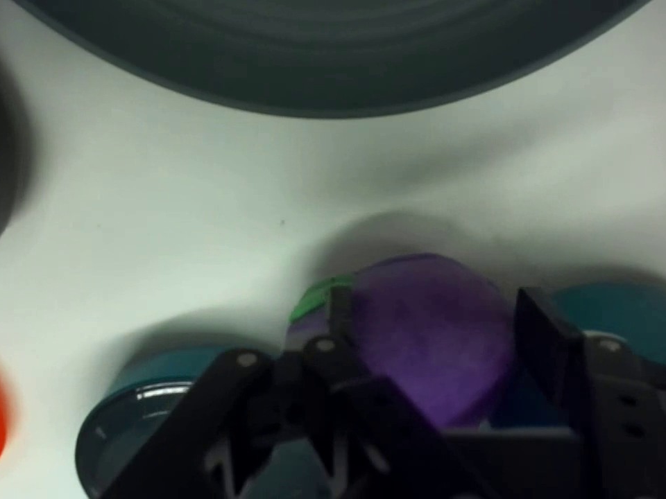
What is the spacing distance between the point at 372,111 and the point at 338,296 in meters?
0.055

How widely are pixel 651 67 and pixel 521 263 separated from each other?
78 mm

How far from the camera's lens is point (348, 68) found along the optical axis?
149 mm

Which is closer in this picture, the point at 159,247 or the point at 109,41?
the point at 109,41

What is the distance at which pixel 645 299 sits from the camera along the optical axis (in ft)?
0.602

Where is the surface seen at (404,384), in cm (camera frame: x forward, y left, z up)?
(14.8, -2.1, -4.0)

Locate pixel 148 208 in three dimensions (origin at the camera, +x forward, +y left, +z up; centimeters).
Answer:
(19.1, 6.9, 1.5)

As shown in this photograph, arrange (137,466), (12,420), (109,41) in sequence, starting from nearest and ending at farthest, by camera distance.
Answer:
(137,466), (109,41), (12,420)

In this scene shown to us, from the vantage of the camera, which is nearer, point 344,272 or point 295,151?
point 295,151

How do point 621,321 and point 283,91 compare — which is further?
point 621,321

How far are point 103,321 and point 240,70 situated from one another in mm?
126

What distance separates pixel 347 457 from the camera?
0.340 ft

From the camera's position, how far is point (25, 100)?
175mm

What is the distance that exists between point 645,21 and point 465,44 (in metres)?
0.064

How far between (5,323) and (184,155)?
112mm

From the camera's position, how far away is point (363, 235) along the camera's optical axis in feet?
0.635

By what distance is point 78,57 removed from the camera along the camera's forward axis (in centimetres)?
16.8

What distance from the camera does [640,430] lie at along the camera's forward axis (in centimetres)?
8.7

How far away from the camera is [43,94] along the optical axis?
0.174 m

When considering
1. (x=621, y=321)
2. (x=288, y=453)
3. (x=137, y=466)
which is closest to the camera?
(x=137, y=466)

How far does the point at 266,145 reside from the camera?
17.9cm

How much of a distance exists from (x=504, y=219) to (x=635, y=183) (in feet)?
0.153

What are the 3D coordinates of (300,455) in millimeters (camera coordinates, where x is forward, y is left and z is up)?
(193, 12, -78)
